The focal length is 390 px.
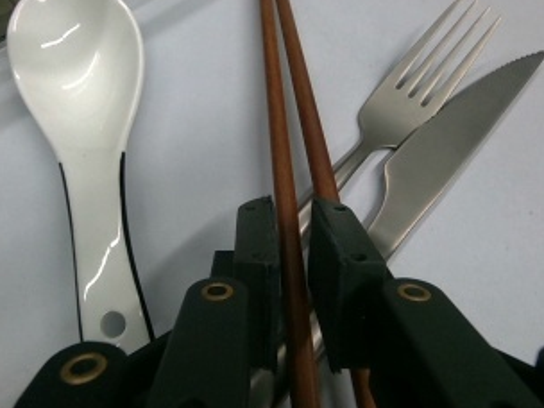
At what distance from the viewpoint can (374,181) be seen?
0.134m

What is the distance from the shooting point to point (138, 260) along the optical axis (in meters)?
0.112

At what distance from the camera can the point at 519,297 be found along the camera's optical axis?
12.3 centimetres

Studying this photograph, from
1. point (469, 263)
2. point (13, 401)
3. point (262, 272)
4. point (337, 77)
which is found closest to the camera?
point (262, 272)

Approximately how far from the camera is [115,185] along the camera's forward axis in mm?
109

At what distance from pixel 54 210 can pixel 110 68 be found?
50mm

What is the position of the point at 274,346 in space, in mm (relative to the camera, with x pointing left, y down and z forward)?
(0, 28, 76)

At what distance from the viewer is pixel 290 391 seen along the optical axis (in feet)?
0.267

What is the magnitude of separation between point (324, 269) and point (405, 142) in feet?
0.254

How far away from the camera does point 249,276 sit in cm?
7.4

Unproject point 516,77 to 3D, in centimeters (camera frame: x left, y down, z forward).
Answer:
(-10.0, -5.2, 16.2)

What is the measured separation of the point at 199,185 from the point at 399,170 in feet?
0.224

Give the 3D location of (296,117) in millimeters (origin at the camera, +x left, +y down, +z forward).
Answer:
(-8, -31, 138)

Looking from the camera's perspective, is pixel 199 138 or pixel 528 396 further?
pixel 199 138

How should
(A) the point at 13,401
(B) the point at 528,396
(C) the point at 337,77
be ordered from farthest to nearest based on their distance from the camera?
(C) the point at 337,77 → (A) the point at 13,401 → (B) the point at 528,396

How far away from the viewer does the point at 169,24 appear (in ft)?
0.499

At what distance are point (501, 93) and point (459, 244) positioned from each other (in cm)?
7.0

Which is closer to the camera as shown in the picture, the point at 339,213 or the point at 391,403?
the point at 391,403

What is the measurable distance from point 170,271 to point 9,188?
0.189 ft

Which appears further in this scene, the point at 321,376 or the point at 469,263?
the point at 469,263

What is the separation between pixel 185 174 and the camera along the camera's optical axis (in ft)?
0.414

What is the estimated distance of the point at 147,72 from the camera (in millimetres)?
141

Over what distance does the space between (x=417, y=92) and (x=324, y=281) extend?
0.104 metres
